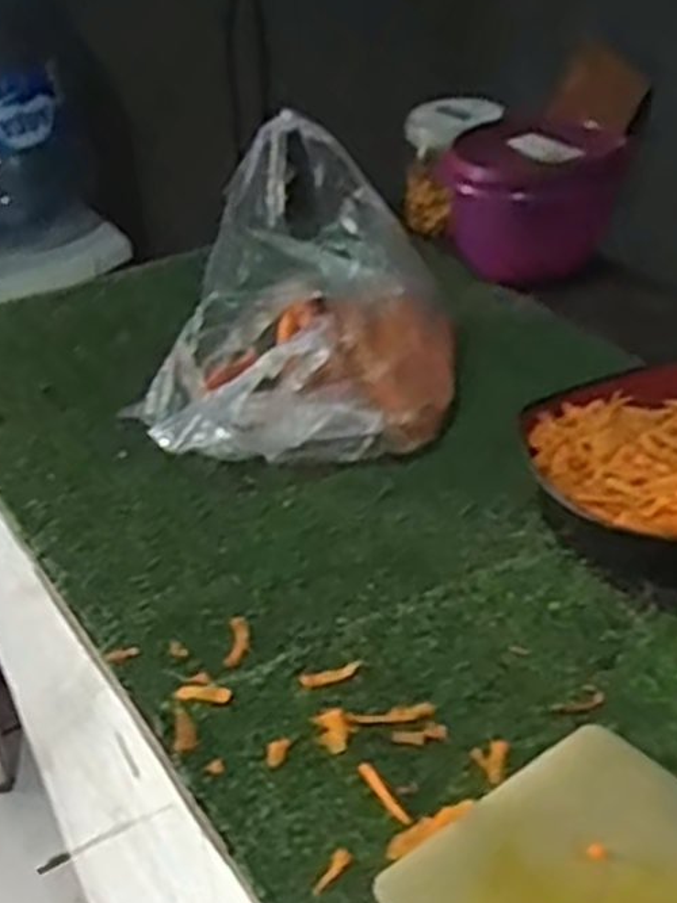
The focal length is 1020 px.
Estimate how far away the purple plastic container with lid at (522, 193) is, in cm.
90.8
